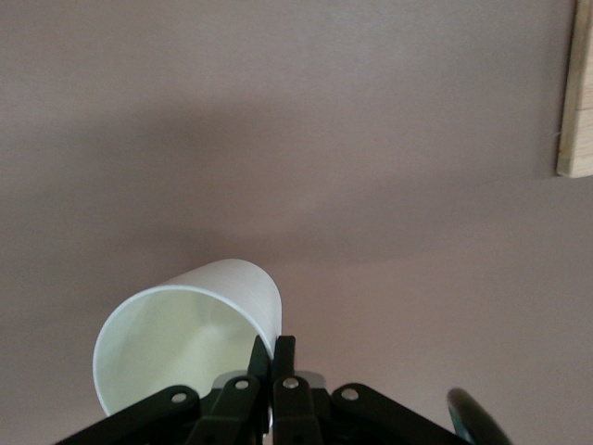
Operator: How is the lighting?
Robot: The lighting is dim and soft, with faint shadows on the surface.
Operator: What's the depth to the cup seen at 191,338? Reply in plain English.
Robot: The distance from the camera to the cup seen at 191,338 is 21.2 cm.
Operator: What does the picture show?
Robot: A black robot gripper is at the rim of a white cup lying on its side on a plain brownish-grey surface, with a piece of light wood at the edge of the view.
Operator: Could you estimate how far point 118,240 is from the camera? Reply in plain English.
Robot: The distance between the lens and point 118,240 is 28.7 cm.
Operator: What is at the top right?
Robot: A piece of light wood
Operator: Under 37 cm from the camera, point 131,253? Yes or no?
Robot: yes
